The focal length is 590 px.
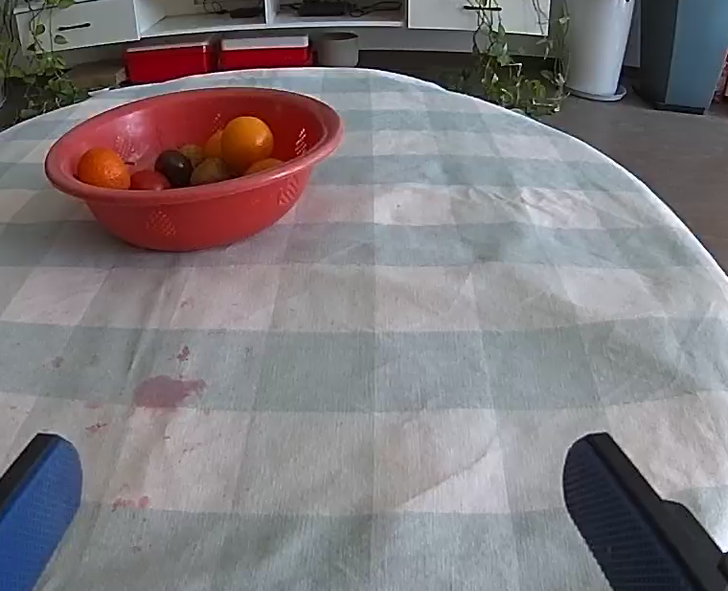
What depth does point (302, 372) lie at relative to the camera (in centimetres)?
27.5

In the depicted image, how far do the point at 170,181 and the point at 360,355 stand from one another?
0.207m

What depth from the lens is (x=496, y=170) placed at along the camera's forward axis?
45.3cm

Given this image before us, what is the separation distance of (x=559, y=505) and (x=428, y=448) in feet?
0.195

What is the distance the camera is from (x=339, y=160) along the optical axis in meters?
0.459

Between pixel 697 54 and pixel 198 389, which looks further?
pixel 697 54

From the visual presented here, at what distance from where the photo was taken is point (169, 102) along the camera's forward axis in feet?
1.409

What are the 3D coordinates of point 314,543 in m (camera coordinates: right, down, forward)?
(-0.017, 0.091, 0.200)

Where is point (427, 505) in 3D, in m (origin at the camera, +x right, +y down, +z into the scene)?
(0.025, 0.080, 0.214)

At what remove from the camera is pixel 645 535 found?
0.078 m

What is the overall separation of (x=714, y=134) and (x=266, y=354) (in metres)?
2.244

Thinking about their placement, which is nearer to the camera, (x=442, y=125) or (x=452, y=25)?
(x=442, y=125)

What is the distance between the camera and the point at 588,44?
194.5cm

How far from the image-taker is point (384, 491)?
0.720 feet

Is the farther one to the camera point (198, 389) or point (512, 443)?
point (198, 389)

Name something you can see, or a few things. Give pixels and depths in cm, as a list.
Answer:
- checked cloth [319,373]: 27.3 cm
- red plastic bowl [196,167]: 40.1 cm

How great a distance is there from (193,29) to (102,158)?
1.967 meters

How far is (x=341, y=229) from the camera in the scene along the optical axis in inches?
14.74
